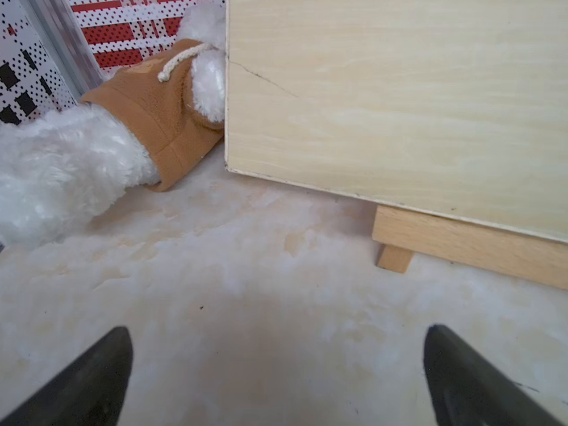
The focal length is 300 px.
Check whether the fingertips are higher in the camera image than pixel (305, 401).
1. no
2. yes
2
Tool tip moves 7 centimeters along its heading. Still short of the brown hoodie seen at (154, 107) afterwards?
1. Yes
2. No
1
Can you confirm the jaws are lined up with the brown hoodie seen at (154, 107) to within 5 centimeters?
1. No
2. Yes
1
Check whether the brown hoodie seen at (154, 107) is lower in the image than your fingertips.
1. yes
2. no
2
